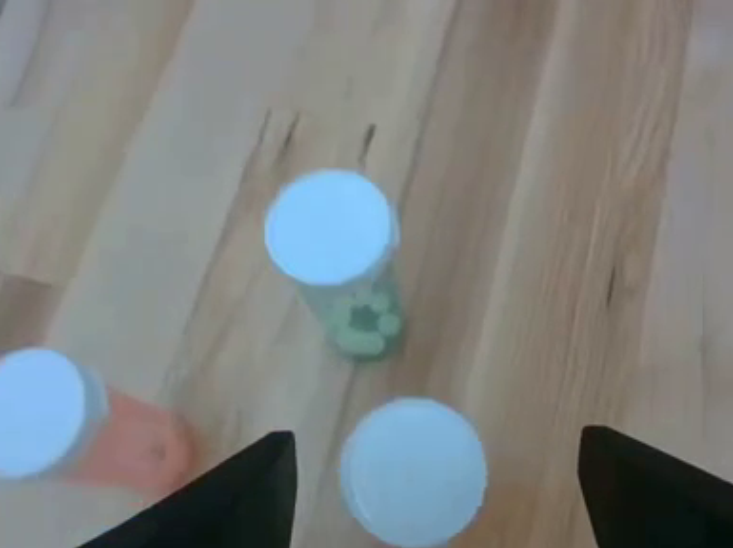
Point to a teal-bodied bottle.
<332, 248>
